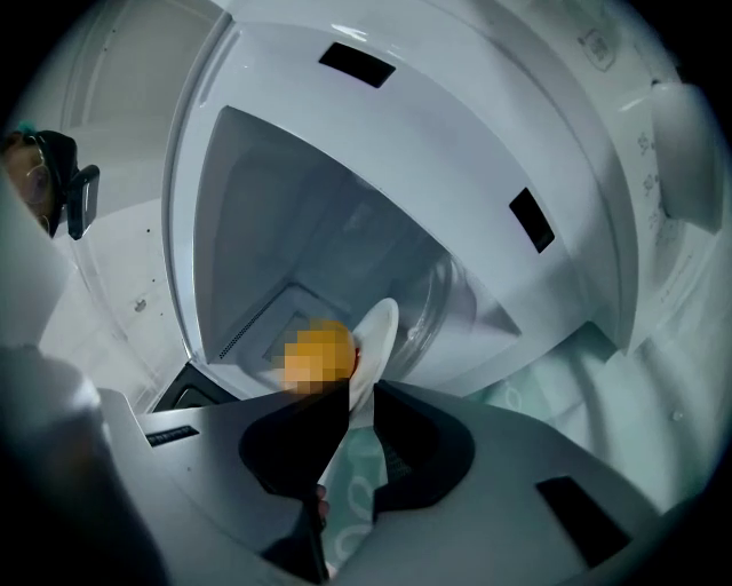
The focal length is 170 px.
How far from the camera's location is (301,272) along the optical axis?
38.1 cm

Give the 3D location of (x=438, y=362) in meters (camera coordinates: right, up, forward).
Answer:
(0.057, -0.054, 0.123)

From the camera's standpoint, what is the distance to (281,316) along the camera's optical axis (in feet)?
1.090

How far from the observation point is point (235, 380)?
200 mm

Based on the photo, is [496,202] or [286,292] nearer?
[496,202]

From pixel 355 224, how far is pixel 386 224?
0.190 feet

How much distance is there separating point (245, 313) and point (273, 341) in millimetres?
80

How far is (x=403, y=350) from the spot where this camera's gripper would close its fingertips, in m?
0.069

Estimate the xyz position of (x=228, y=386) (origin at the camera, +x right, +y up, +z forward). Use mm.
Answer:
(-197, -135, 193)

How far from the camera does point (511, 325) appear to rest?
0.247 ft

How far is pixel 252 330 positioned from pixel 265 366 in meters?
0.066

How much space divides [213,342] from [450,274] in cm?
29.0

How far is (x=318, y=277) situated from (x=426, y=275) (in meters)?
0.259

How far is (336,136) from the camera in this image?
0.042m

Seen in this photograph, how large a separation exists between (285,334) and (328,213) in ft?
0.813

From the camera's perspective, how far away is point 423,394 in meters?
0.080

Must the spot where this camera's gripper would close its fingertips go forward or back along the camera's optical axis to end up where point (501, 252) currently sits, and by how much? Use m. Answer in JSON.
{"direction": "back", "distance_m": 0.053}

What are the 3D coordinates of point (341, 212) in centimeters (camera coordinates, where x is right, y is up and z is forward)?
(-4.2, 14.8, 29.8)

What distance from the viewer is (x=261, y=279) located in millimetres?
252

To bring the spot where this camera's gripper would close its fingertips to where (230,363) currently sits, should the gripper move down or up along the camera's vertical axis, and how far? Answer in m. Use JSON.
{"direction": "down", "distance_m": 0.049}

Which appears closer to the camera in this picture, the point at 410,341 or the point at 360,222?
the point at 410,341

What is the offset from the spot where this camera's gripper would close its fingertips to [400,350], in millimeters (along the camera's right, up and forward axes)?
(42, -3, 55)

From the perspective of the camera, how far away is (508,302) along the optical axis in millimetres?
64

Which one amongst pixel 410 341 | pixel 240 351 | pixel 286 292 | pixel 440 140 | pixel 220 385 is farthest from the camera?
pixel 286 292

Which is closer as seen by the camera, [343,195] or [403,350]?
[403,350]

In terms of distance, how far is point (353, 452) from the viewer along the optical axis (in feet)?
0.595

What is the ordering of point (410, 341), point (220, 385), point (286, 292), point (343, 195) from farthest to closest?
point (286, 292) → point (343, 195) → point (220, 385) → point (410, 341)
